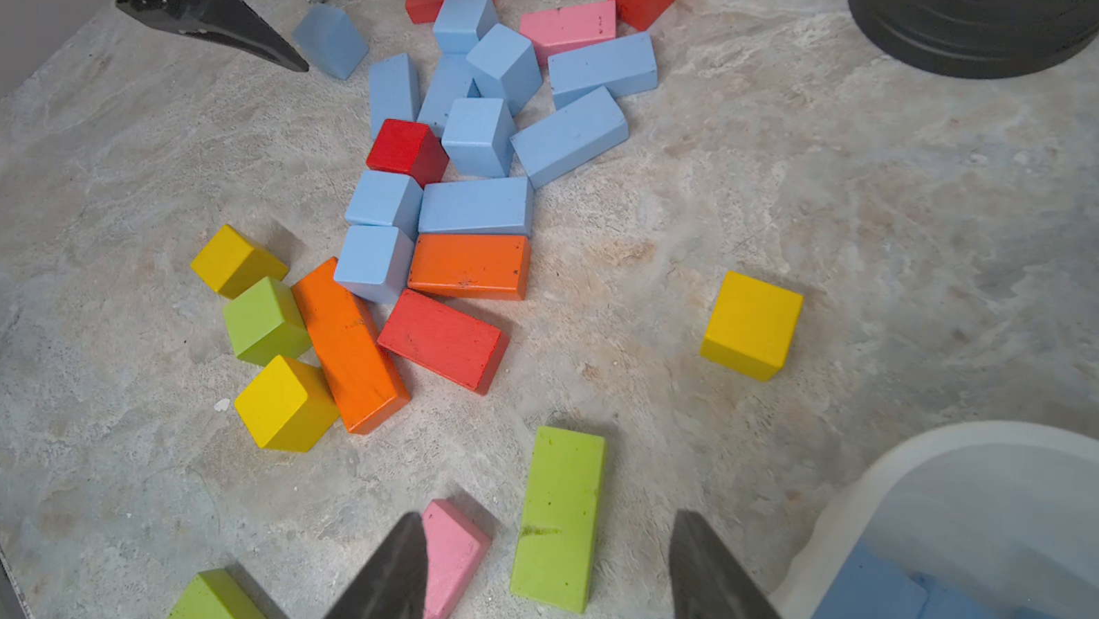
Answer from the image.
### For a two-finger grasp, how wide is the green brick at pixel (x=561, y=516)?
30 mm

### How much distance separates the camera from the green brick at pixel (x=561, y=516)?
189 mm

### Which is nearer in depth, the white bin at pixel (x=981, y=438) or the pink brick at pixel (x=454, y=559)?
the white bin

